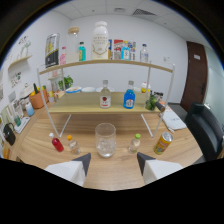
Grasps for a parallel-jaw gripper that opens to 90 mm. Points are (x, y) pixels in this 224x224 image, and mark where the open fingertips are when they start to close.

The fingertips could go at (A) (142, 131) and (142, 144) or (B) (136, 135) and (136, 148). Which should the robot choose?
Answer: B

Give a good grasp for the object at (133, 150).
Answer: [[128, 140], [141, 145]]

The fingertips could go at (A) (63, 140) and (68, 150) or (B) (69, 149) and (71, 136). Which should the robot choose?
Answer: B

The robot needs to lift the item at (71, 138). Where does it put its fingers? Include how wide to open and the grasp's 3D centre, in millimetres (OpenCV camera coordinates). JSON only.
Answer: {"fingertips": [[70, 148], [73, 137]], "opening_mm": 52, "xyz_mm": [-149, 110, 286]}

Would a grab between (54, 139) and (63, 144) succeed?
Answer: No

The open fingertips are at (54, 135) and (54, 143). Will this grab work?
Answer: Yes

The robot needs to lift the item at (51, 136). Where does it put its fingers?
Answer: [[51, 144], [56, 135]]

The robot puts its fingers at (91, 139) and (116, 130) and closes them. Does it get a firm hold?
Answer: Yes

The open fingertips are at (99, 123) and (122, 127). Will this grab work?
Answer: No

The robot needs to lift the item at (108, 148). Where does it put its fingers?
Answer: [[93, 135], [118, 135]]

